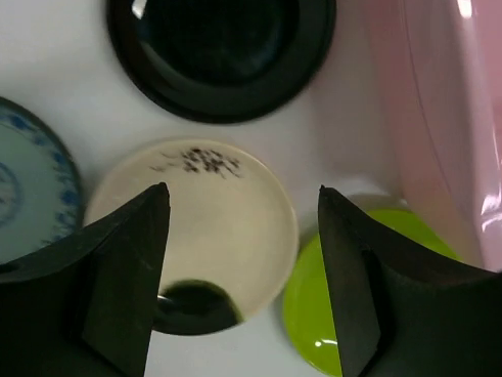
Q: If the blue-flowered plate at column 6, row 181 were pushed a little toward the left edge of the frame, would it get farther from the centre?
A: yes
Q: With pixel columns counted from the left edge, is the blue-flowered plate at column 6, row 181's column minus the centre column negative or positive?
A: negative
